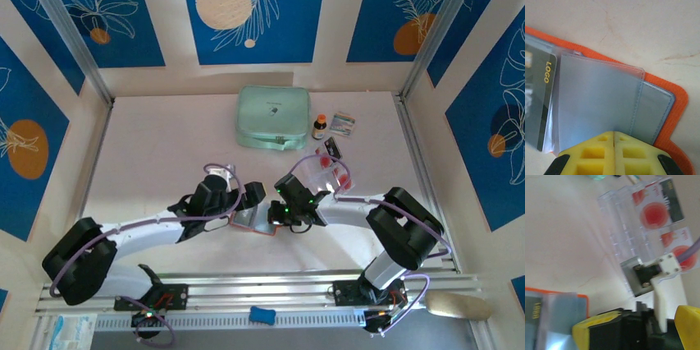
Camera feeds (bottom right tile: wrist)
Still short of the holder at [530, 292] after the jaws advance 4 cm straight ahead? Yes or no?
Yes

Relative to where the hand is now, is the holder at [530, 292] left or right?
Left

